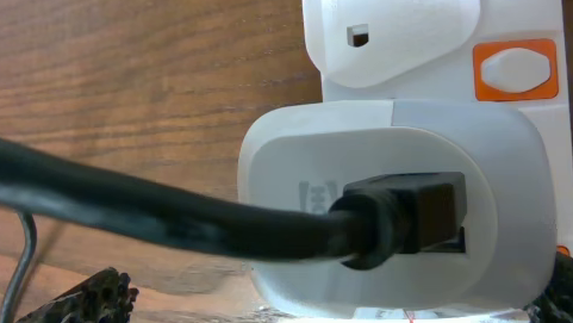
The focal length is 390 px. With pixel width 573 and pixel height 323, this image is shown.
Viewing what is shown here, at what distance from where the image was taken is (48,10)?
195mm

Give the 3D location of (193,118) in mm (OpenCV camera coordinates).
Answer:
(-39, -18, 165)

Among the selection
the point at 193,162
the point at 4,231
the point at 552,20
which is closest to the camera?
the point at 552,20

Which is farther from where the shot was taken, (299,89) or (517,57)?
(299,89)

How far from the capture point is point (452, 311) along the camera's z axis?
77 mm

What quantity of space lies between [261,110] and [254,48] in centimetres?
2.5

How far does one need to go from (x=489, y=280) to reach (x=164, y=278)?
0.466 ft

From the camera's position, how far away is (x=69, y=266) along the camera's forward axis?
0.650 feet

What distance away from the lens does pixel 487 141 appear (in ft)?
0.230

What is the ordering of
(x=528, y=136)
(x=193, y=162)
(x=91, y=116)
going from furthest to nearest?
(x=91, y=116), (x=193, y=162), (x=528, y=136)

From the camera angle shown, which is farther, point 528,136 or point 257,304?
point 257,304

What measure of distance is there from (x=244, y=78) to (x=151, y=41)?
1.95 inches

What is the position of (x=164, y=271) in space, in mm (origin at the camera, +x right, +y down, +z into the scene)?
(-53, 48, 175)

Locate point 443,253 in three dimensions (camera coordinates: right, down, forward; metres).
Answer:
(0.030, 0.017, 0.073)

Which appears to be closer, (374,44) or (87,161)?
(374,44)

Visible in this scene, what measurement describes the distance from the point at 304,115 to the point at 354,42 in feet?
0.109

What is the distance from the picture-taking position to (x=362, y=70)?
106 mm

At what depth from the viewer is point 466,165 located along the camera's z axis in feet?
0.226

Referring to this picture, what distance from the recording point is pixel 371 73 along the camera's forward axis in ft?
0.347

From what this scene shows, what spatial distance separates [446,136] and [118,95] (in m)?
0.155

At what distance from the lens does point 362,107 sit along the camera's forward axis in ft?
0.268

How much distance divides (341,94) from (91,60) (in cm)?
13.5

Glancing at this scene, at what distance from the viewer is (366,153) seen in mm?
77
